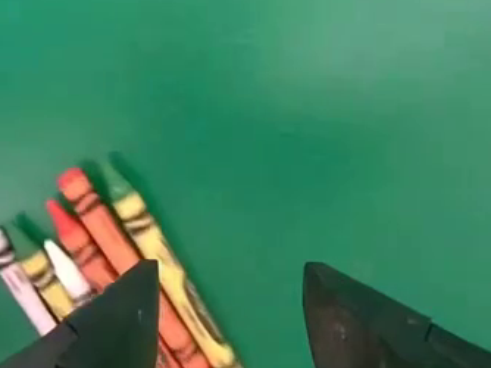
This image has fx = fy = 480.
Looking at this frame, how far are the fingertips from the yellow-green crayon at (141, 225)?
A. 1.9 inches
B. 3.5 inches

A. 1.9 inches

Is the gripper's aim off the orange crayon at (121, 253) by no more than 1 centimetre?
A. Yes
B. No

B. No

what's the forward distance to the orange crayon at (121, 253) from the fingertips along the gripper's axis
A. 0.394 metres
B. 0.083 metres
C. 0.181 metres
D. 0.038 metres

D. 0.038 metres

